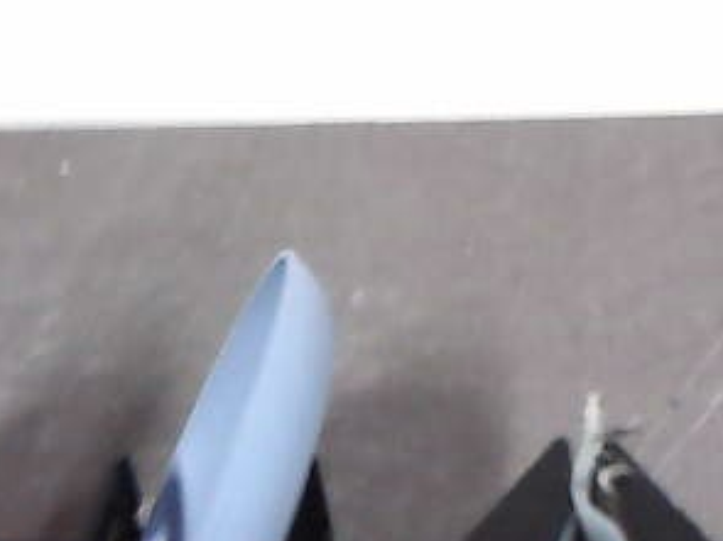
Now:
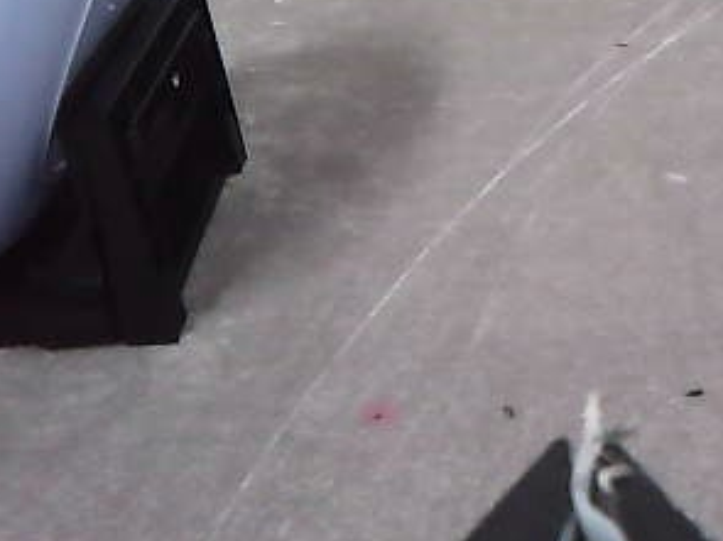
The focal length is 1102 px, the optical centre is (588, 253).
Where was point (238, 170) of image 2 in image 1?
out of view
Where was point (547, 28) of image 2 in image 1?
[604, 369]
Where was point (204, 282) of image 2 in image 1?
out of view
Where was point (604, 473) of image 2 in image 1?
on the gripper
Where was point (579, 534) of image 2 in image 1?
on the gripper
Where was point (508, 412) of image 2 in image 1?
out of view
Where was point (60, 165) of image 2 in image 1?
out of view
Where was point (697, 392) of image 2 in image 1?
out of view
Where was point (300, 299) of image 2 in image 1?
out of view
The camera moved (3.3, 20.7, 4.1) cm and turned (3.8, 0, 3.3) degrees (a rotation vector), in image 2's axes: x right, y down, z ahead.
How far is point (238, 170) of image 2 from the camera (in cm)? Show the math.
Same point in image 1: out of view, so can't triangulate
Estimated depth ≈ 42.7 cm
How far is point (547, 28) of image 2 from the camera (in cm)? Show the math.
Same point in image 1: (604, 369)
Lens distortion: small
Corrected for the turn = (604, 369) rotated by (-3.8, 0, -3.3) degrees = (613, 442)
Parallax in y = 442 - 28 = 414 px
Pixels from centre = 442 - 253 = 189 px
Depth = (focal length * move down - pixels from centre * move ahead) / parallax = (1102 * 20.7 - 189 * 4.1) / 414 = (22811.4 - 774.9) / 414 = 22036.5 / 414 = 53.2 cm
